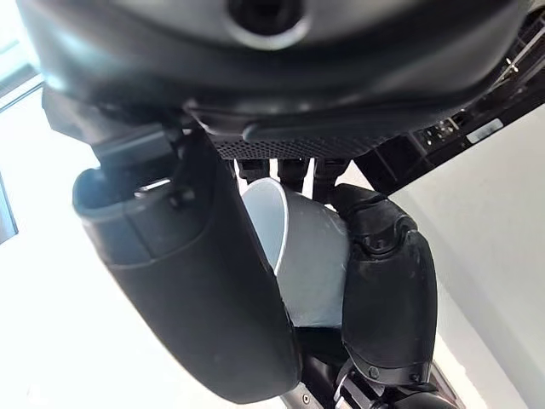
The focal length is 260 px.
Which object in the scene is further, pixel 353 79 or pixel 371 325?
pixel 371 325

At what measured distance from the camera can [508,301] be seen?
0.322 metres

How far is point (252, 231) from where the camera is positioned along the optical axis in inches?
2.78

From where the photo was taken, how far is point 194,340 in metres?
0.066

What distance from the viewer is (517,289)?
0.333 m

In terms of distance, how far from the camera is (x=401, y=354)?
4.56 inches

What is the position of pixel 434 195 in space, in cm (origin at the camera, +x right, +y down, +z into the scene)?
(24.5, -2.9, 39.0)

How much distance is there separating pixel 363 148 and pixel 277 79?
0.044 meters

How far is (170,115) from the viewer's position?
0.051m

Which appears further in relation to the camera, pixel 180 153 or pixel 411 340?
pixel 411 340

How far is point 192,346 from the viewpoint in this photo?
2.62 inches

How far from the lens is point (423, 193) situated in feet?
1.282

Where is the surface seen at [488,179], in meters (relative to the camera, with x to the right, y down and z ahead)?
(0.324, -0.053, 0.388)

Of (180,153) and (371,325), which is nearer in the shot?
(180,153)

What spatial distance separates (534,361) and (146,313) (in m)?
0.423

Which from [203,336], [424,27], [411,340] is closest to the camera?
[424,27]

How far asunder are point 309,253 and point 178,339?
2.68 inches

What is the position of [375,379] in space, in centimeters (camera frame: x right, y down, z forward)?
(4.7, 7.5, 11.9)

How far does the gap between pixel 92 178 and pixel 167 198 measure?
1.6 centimetres

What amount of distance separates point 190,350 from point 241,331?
1.4 cm

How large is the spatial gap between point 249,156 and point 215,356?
6.0 cm

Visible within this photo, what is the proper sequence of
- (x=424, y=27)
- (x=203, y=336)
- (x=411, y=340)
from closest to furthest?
(x=424, y=27), (x=203, y=336), (x=411, y=340)

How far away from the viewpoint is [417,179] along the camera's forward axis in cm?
40.1
